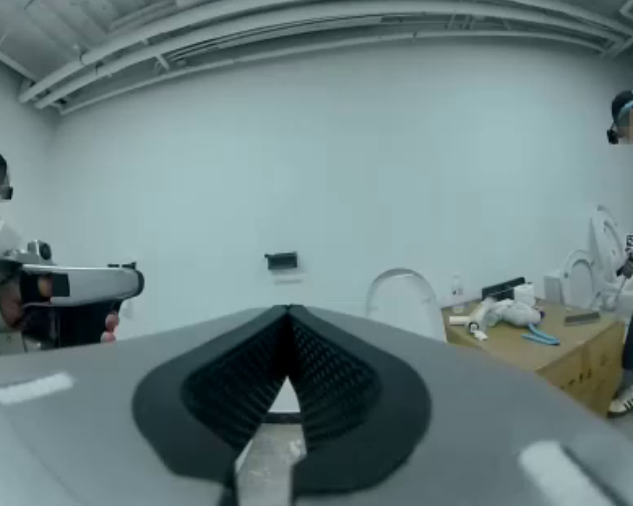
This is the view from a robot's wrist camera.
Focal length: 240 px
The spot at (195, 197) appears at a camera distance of 1.4 meters.
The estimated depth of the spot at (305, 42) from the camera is 1.3 meters.
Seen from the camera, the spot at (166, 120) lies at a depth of 1.4 meters.
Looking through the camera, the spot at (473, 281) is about 1.4 meters away.
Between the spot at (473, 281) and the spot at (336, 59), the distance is 1.7 meters.
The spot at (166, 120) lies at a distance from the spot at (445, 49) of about 2.2 meters.
